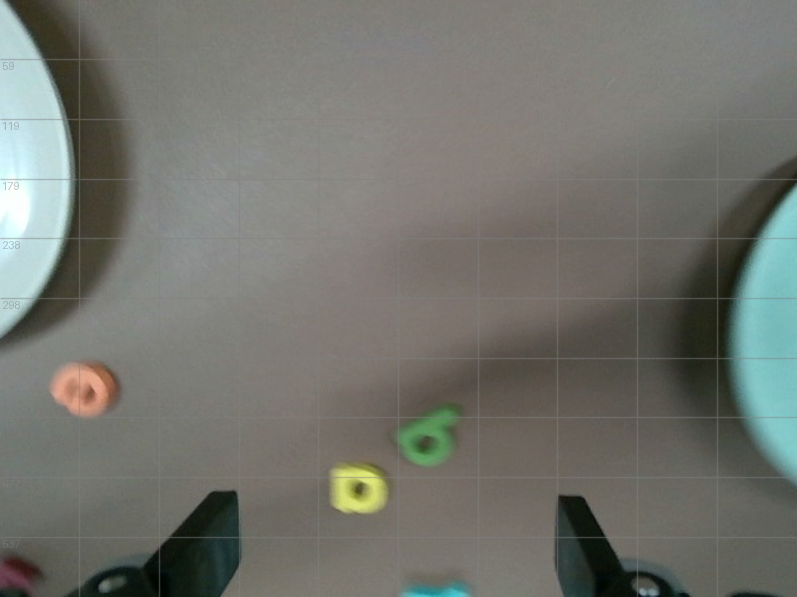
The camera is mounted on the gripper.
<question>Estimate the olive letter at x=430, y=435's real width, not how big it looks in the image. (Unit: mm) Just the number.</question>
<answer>31</answer>
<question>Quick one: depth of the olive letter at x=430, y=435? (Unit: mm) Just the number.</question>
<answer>281</answer>
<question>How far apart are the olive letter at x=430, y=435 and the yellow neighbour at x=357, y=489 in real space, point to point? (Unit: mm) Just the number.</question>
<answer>50</answer>
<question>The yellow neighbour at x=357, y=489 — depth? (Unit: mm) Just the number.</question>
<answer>289</answer>
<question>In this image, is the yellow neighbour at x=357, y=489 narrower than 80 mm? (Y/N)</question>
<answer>Y.</answer>
